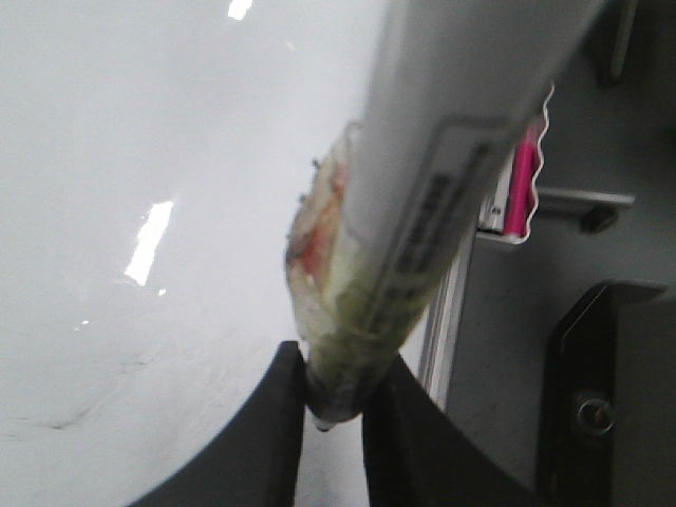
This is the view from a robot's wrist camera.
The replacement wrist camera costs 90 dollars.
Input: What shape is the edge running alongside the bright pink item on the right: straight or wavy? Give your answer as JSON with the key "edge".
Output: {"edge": "wavy"}
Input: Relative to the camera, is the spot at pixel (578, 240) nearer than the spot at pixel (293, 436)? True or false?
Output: False
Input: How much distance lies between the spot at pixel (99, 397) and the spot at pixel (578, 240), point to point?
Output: Approx. 39.7 inches
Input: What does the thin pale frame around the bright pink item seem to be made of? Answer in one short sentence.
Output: It seems to be made of metal.
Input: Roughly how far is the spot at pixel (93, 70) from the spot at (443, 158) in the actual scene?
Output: Approx. 7.0 inches
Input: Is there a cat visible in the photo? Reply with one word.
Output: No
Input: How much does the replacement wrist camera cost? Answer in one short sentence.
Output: The replacement wrist camera costs 90 dollars.
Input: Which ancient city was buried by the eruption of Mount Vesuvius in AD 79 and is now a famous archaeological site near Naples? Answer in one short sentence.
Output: The city was Pompeii.
